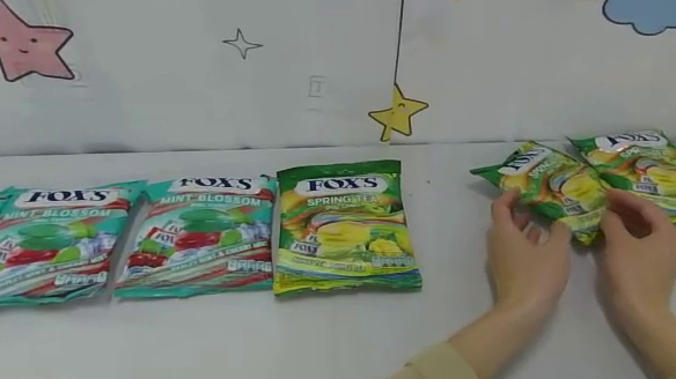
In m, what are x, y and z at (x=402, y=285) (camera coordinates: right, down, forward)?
(0.061, 0.099, 0.511)

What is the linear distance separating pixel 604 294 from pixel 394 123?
0.305 meters

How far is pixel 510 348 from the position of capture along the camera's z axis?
421 millimetres

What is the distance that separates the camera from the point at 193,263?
1.667 ft

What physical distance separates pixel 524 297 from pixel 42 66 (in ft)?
1.700

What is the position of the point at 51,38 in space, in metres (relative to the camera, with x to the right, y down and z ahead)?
(-0.275, -0.163, 0.541)

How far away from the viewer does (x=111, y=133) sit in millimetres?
640

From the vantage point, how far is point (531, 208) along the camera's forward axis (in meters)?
0.561

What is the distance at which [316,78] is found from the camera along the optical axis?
1.944 feet

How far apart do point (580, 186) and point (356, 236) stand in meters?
0.256

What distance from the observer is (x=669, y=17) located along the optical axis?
1.732ft

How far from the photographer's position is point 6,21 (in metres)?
0.525

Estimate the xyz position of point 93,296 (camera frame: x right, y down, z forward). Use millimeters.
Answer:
(-208, 101, 496)

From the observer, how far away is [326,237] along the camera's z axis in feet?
1.725

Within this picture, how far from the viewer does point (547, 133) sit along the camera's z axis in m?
0.660
